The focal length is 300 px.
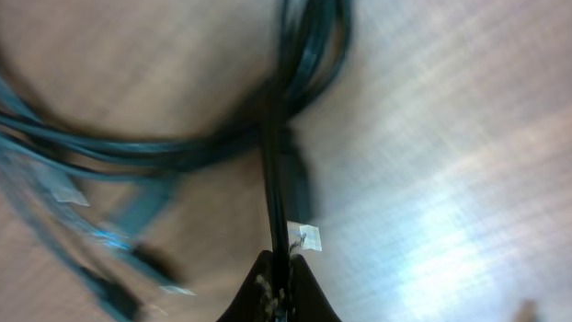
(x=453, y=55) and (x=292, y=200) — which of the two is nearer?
(x=453, y=55)

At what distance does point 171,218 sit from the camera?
5.38 inches

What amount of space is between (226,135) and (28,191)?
0.102 metres

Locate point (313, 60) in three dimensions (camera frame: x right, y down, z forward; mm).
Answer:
(10, -37, 110)

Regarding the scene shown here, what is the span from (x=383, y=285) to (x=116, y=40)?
0.505 ft

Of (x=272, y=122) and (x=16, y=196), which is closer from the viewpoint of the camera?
(x=272, y=122)

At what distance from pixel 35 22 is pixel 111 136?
5.0cm

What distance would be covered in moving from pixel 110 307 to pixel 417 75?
18.5 centimetres

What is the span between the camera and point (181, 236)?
0.457 ft

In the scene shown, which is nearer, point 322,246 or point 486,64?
point 486,64

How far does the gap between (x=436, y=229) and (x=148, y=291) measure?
0.142m

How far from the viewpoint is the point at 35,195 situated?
5.50 inches

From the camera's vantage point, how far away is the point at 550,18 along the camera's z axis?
0.326 ft

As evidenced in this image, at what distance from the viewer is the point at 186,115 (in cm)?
12.1

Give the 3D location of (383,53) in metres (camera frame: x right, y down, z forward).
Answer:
(0.035, -0.039, 0.107)

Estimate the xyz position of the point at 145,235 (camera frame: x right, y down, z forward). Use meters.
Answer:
(-0.066, 0.035, 0.141)

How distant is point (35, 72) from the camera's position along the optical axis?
12.1 cm

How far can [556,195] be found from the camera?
0.387 feet

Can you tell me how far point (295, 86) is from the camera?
0.372ft

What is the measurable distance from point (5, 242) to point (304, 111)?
16.4 cm

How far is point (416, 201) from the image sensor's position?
0.124 metres
